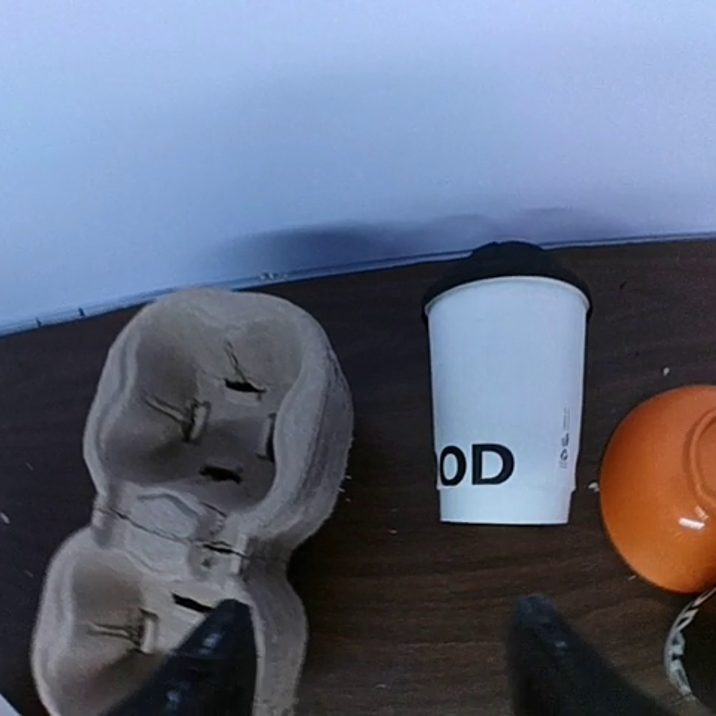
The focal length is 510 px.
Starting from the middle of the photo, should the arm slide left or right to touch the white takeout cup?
right

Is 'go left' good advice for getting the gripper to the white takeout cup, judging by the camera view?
no

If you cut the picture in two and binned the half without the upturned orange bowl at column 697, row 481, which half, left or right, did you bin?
left

